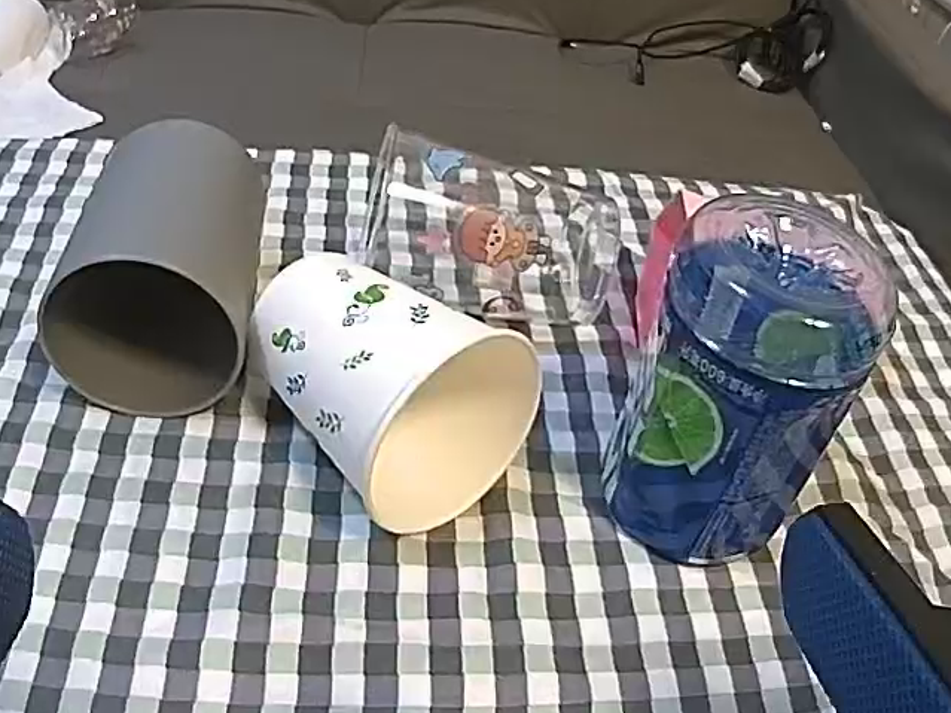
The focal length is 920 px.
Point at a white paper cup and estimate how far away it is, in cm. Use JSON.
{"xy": [328, 347], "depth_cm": 27.9}
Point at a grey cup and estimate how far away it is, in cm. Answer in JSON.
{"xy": [170, 328], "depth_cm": 34.7}
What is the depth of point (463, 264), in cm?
34.1
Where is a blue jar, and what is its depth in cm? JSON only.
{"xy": [782, 307], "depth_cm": 23.7}
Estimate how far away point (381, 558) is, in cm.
27.8
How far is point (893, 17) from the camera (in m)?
1.000
